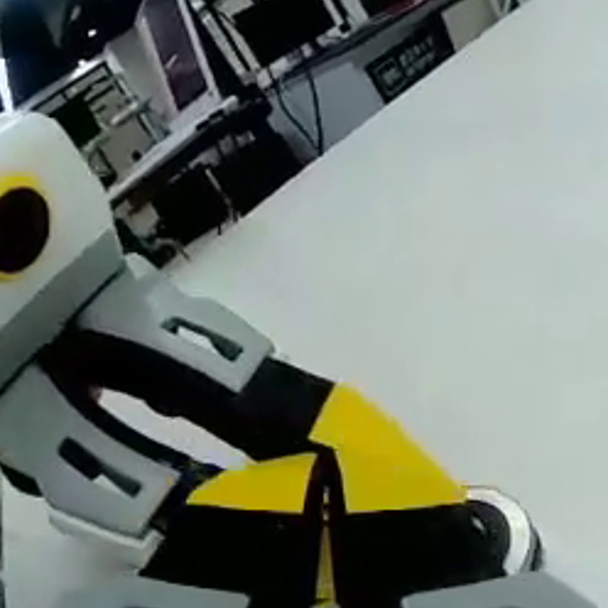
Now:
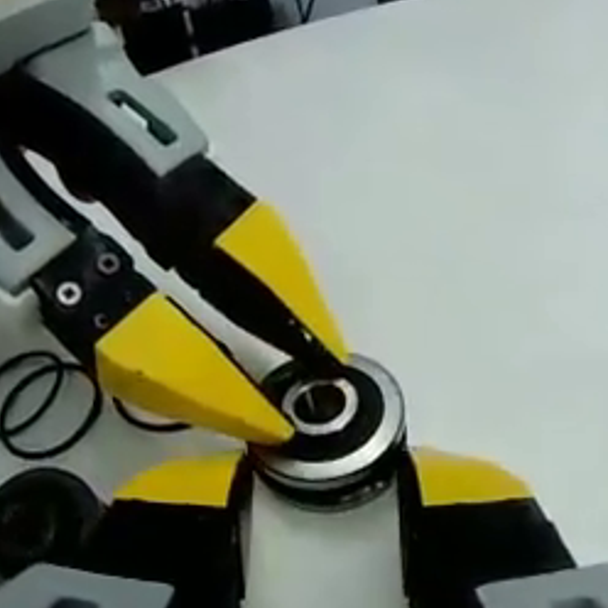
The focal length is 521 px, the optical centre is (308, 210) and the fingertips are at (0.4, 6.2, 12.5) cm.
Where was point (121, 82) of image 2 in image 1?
[171, 307]
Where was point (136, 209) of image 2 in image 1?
[224, 422]
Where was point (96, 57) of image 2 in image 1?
[140, 289]
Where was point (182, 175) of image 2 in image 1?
[258, 385]
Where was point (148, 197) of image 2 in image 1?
[232, 413]
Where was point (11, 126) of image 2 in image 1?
[83, 377]
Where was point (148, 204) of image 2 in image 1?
[234, 417]
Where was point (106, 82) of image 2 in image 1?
[157, 311]
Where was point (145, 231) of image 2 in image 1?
[240, 438]
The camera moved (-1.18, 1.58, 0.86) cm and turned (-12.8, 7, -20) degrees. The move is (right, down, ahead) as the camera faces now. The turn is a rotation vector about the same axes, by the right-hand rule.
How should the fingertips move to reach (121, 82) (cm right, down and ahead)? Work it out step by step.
Match in image 1: (171, 307)
Lens distortion: too large to triangulate
Depth by eye ≈ 14.1 cm
Right of the camera ≈ -5.4 cm
Down from the camera ≈ -3.7 cm
From the fingertips = (right, down, depth) − fingertips = (-5.4, -3.7, 14.1) − (0.4, 6.2, 12.5) = (-5.8, -9.9, 1.6) cm
Between the fingers? no
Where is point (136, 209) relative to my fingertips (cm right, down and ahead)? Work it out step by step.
Match in image 1: (224, 422)
Lens distortion: too large to triangulate
Depth by eye ≈ 13.7 cm
Right of the camera ≈ -4.7 cm
Down from the camera ≈ 0.0 cm
From the fingertips = (right, down, depth) − fingertips = (-4.7, 0.0, 13.7) − (0.4, 6.2, 12.5) = (-5.1, -6.2, 1.2) cm
Between the fingers? no
